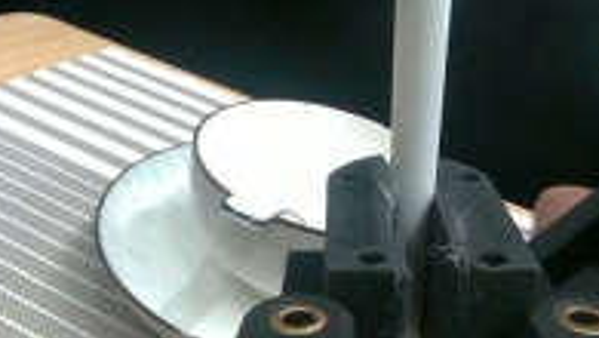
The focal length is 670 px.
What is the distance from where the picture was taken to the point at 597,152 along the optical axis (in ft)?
3.848

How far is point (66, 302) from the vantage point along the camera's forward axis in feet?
0.971

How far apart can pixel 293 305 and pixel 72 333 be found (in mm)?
233

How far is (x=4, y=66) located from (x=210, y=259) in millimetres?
256

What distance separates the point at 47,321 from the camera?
11.26 inches

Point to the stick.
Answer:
[428,10]

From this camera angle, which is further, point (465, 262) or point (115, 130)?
point (115, 130)

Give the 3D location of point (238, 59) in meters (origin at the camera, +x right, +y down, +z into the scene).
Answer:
(-0.129, -0.234, 1.462)

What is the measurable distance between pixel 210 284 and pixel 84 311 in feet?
0.182

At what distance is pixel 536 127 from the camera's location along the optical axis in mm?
1210

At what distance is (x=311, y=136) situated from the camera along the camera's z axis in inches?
13.53

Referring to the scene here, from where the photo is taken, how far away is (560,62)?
1151 mm

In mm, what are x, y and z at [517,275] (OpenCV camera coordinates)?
(25, 12, 76)

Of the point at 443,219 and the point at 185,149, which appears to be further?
the point at 185,149

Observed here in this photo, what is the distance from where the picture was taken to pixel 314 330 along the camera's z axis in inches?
2.77

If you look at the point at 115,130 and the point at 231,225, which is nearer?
the point at 231,225

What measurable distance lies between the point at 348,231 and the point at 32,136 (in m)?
0.365

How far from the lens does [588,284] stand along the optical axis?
152 millimetres
